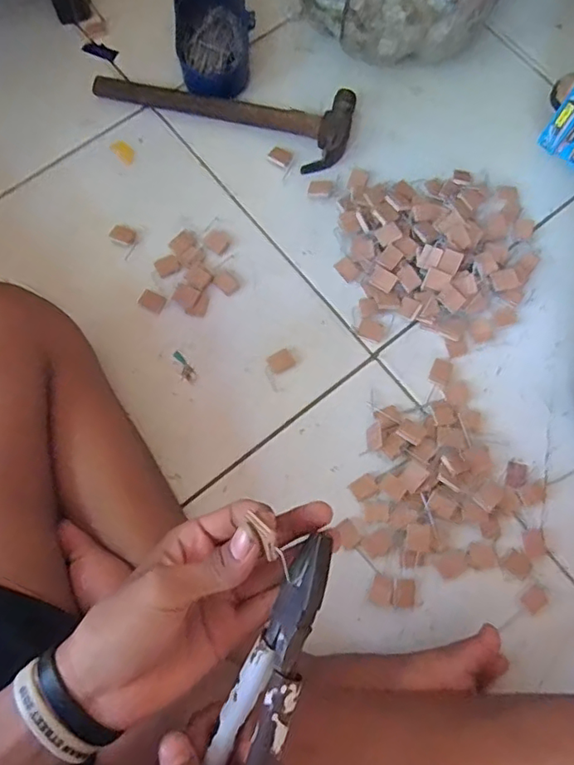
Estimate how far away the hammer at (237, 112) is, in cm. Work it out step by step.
Edge pixels: (92, 92), (355, 106)
Physical size across the line of sight ≈ 30.2 cm
Apparent size = √((355 − 92)² + (106 − 92)²) = 263 px
Focal length ≈ 550 px
Depth = focal length × physical size ÷ apparent size = 550 × 30.2 ÷ 263 = 63.2 cm
